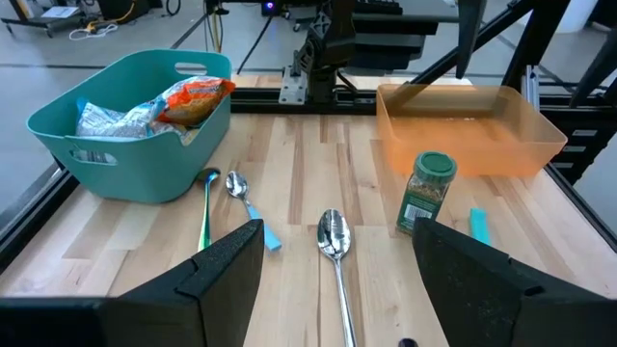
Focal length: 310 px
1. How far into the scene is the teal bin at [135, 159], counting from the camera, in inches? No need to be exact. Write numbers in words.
fourteen inches
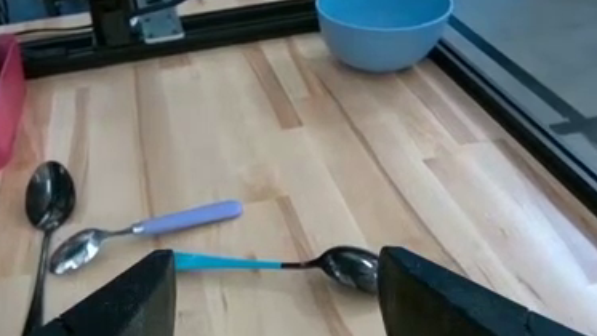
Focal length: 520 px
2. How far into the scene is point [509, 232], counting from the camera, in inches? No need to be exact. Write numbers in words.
seventeen inches
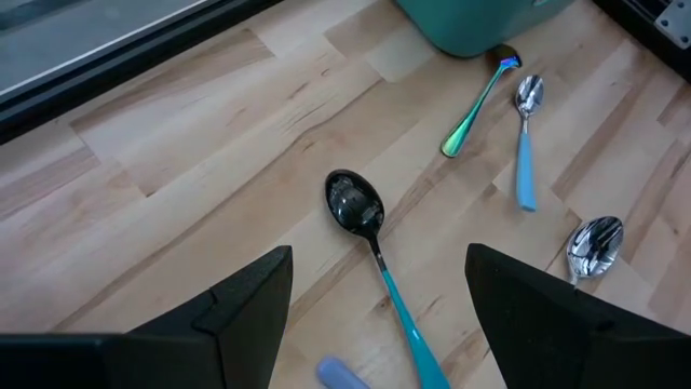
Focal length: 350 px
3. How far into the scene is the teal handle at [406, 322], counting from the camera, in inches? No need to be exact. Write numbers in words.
ten inches
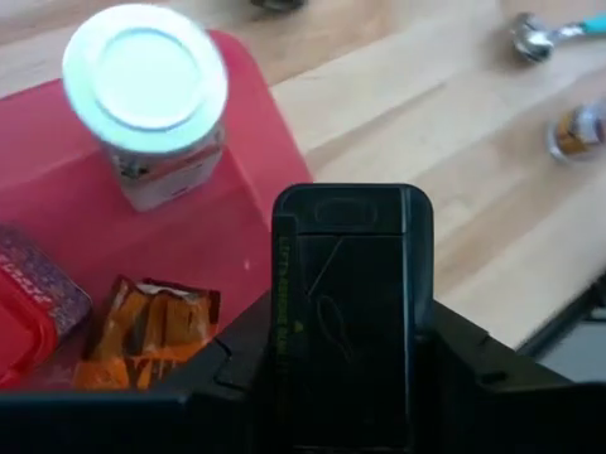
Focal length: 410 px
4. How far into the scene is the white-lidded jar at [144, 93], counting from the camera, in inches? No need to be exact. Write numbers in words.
four inches
